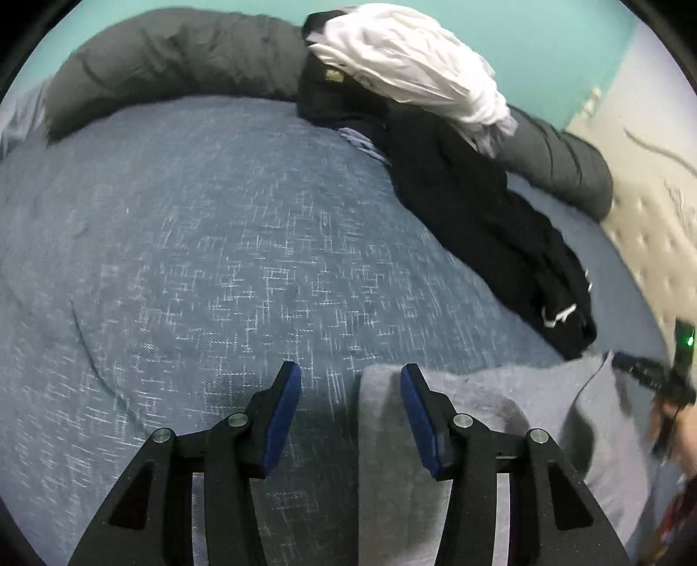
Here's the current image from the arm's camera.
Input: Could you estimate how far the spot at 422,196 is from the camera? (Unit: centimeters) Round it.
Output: Approximately 29 centimetres.
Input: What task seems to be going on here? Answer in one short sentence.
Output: Grippers seem to be handling a grey piece of cloth, perhaps to fold or tidy it.
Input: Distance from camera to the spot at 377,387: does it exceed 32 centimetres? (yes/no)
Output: no
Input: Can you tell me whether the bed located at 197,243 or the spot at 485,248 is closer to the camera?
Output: Looks like the bed located at 197,243.
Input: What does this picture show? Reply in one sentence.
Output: A robot's-eye view of a blue-grey bed with clothes and fabric lying on it, and black gripper fingers in the foreground.
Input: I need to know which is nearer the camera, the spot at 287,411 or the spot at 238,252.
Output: Closer: the spot at 287,411
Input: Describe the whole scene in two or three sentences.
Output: A bed with a textured blue-grey cover fills most of the view, with a long dark grey padded roll along its far side and black and white fabric items piled on it. A light grey cloth lies near the black gripper fingers in the foreground, and another dark gripper touches it at the right, near a person's hand. Behind the bed are a pale turquoise surface and a cream tufted panel.
